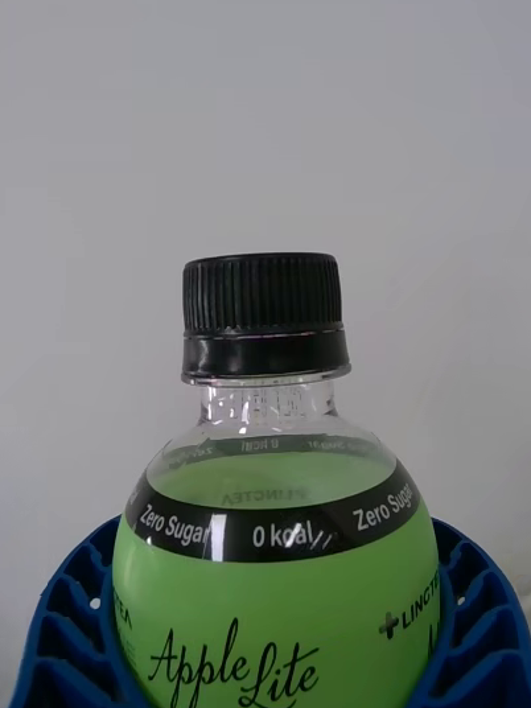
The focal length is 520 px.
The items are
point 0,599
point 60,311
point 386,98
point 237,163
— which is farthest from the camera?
point 0,599

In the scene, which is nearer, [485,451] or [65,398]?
[485,451]

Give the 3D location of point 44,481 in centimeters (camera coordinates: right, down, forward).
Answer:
(-19.4, 11.2, 45.9)

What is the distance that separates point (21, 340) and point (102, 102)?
19.2cm

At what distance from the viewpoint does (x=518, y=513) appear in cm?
29.5

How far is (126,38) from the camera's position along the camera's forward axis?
31.8 cm

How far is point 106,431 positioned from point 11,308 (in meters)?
0.121

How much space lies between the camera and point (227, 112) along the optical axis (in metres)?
0.308

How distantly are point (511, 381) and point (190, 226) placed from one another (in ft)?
0.697

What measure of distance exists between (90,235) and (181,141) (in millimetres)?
95

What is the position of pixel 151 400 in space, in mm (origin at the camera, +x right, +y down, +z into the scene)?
(-83, 34, 379)

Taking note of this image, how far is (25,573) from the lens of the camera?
1.722 ft

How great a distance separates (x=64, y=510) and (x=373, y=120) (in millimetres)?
401

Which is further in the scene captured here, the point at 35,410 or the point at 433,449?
the point at 35,410

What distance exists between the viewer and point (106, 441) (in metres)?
0.408

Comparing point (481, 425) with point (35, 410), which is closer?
point (481, 425)

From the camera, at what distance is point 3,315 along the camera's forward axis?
410 mm

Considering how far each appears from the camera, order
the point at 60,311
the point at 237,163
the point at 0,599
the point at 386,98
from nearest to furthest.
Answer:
the point at 386,98, the point at 237,163, the point at 60,311, the point at 0,599

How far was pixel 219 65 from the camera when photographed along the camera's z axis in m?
0.304

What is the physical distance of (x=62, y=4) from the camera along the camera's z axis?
326 mm

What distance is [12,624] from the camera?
1.862 feet

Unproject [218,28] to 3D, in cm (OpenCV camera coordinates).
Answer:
(-2.8, -19.3, 30.0)

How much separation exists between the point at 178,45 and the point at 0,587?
1.792 feet
